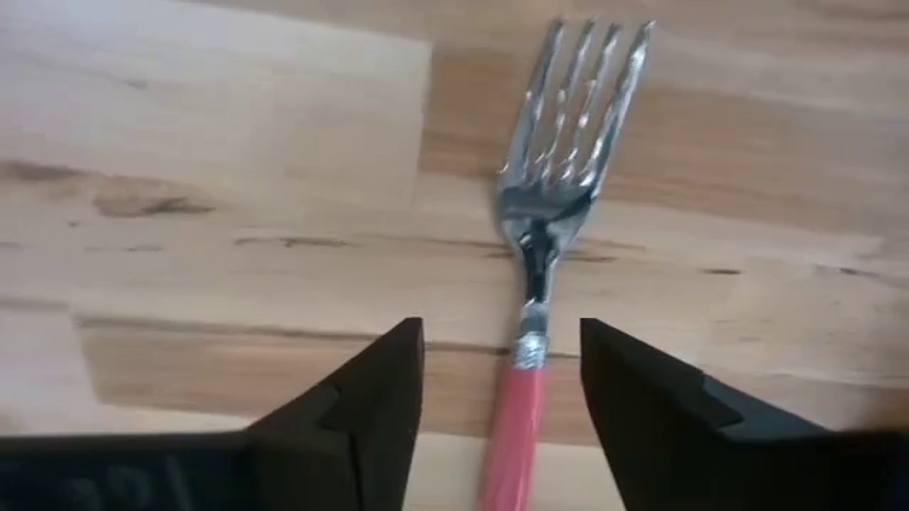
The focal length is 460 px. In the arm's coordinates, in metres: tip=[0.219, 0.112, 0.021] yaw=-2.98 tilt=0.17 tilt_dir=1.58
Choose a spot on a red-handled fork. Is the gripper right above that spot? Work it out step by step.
Red-handled fork: pixel (539, 286)
Spot straight below the gripper: (502, 266)
Gap right in the picture ≈ 0.010 m
Gap up in the picture ≈ -0.006 m
Picture right, in the arm's axes = (cos(yaw), sin(yaw)) = (cos(-2.98), sin(-2.98)) = (-0.987, -0.161)
Picture up, in the arm's axes = (-sin(yaw), cos(yaw)) = (0.161, -0.987)
Move = gap right * picture right + gap up * picture up = 0.010 * (-0.987, -0.161) + (-0.006) * (0.161, -0.987) = (-0.011, 0.004) m
New position = tip + move = (0.219, 0.112) + (-0.011, 0.004) = (0.208, 0.116) m
Length of the move = sqrt((-0.011)^2 + 0.004^2) = 0.012 m
Lined up (within 0.02 m)? 0.012 < 0.02, so yes
